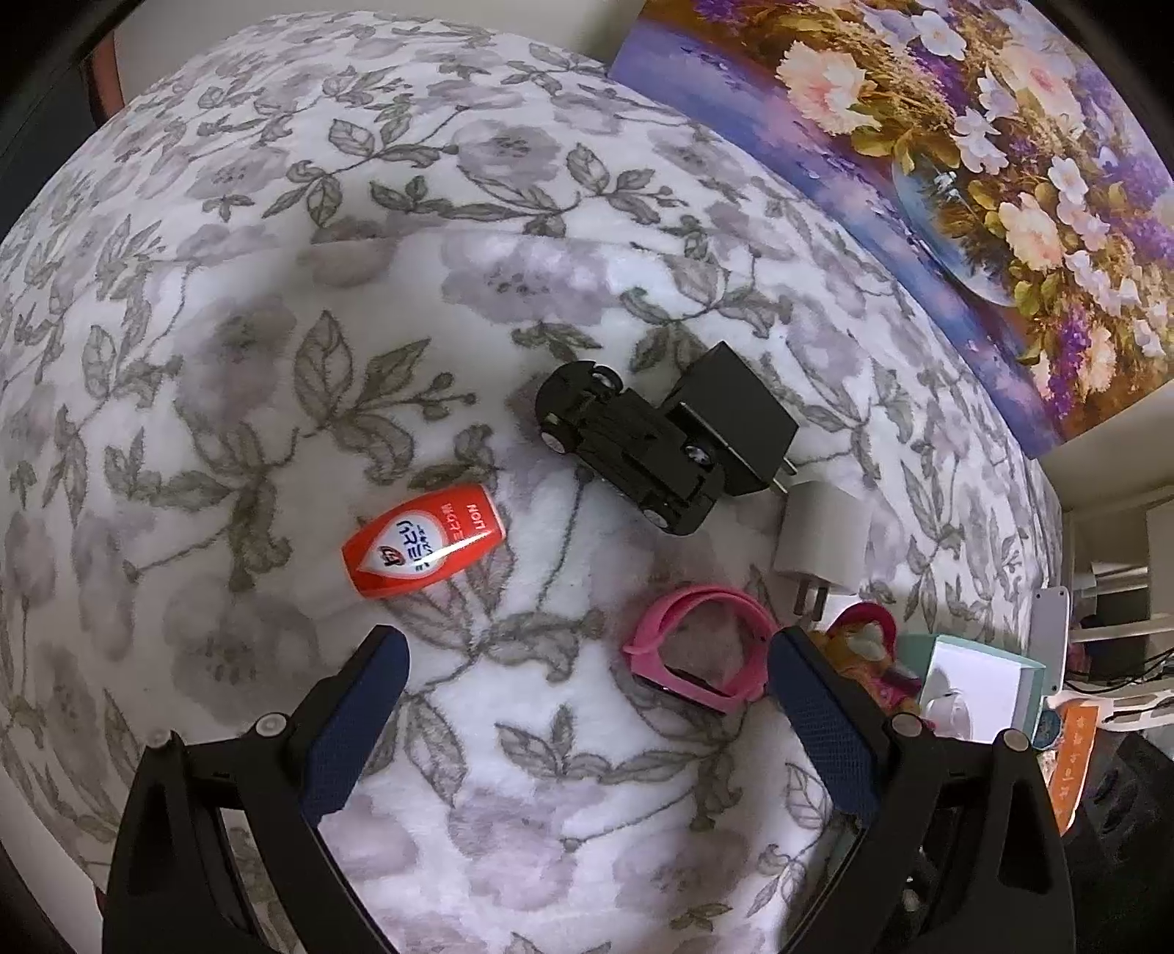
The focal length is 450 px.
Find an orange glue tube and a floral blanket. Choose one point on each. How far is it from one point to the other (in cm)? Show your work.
Orange glue tube: pixel (442, 531), depth ≈ 13.5 cm
Floral blanket: pixel (291, 303), depth ≈ 14.8 cm
Offset across the image ≈ 12.4 cm
Depth offset = 14.8 - 13.5 = 1.3 cm
Total distance = √(offset across the image² + depth offset²) = √(12.4² + 1.3²) = 12.5 cm
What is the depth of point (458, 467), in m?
0.159
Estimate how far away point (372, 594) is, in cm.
13.1
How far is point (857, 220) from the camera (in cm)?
26.5
